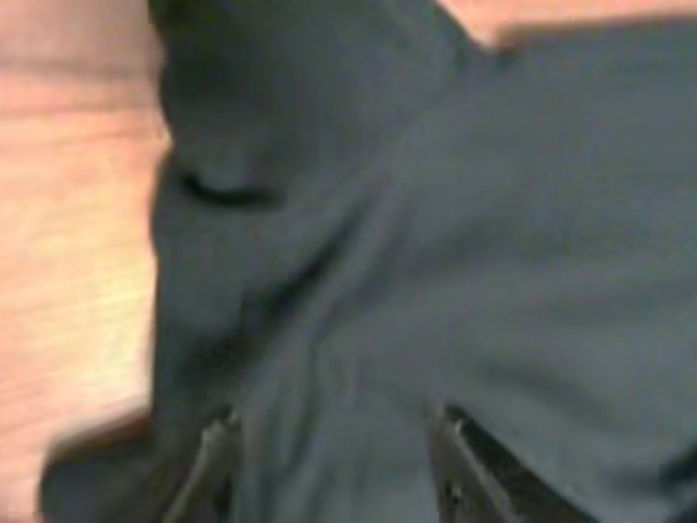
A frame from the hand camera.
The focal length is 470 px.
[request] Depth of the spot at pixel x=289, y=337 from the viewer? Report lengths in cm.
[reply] 23.4 cm
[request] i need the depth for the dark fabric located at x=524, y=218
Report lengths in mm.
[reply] 265 mm
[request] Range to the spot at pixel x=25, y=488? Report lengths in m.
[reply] 0.206 m
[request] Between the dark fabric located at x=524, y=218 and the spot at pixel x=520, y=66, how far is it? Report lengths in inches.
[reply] 3.3 in
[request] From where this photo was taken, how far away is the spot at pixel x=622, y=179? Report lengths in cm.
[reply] 28.1 cm
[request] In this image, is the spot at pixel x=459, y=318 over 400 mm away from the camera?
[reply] Nope
